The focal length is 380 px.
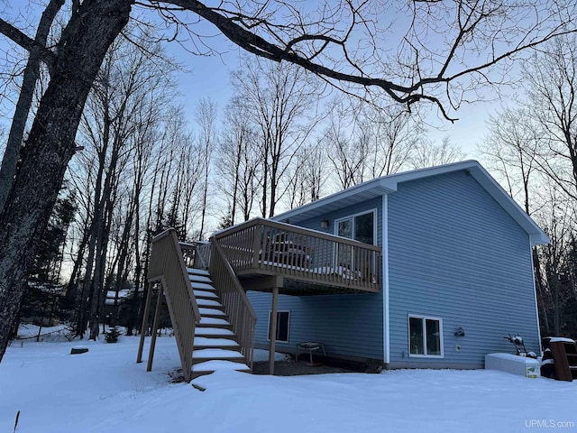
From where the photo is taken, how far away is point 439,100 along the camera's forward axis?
493 centimetres

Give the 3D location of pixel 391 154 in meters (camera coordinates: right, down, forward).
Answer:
(6.28, -3.75, 22.92)

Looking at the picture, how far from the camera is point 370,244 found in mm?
10219

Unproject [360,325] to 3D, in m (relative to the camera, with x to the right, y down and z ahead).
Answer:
(1.89, 2.86, 9.92)

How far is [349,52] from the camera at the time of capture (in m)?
4.70

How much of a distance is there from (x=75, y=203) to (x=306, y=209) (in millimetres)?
14217

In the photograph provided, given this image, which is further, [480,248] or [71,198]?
[71,198]

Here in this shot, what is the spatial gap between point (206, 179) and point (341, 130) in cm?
921

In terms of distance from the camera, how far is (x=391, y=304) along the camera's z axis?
9.46 m

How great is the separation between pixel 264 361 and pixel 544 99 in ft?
53.9

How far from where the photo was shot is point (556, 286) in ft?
69.0

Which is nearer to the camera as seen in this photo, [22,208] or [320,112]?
[22,208]

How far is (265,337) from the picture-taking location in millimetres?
13602

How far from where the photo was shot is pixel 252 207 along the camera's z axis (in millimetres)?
22703

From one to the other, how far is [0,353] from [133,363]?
6.99m

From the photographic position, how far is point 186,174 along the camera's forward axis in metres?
24.3

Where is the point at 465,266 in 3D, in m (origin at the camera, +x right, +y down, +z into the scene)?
(5.33, 1.51, 11.35)

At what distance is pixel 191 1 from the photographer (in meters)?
3.74

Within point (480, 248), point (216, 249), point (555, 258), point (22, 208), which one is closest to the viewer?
point (22, 208)

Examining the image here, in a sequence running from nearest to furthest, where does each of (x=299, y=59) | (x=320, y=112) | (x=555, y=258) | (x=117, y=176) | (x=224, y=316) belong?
(x=299, y=59)
(x=320, y=112)
(x=224, y=316)
(x=117, y=176)
(x=555, y=258)

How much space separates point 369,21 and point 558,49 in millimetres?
10796

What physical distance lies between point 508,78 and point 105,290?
2187cm

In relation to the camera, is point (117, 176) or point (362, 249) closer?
point (362, 249)
